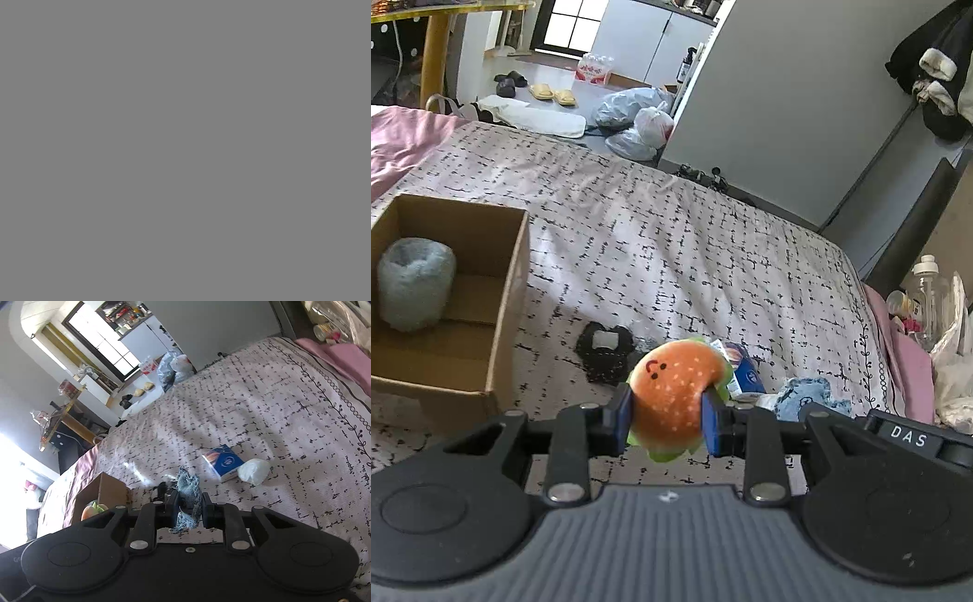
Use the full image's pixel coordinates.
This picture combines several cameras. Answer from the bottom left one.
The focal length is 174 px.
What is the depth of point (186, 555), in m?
0.052
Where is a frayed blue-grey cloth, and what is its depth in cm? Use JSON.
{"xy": [189, 493], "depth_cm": 12.9}
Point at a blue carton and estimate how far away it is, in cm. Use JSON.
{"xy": [223, 462], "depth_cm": 28.5}
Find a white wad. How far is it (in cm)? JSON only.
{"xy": [253, 471], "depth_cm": 23.4}
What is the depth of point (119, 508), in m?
0.086
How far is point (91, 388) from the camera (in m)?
2.383
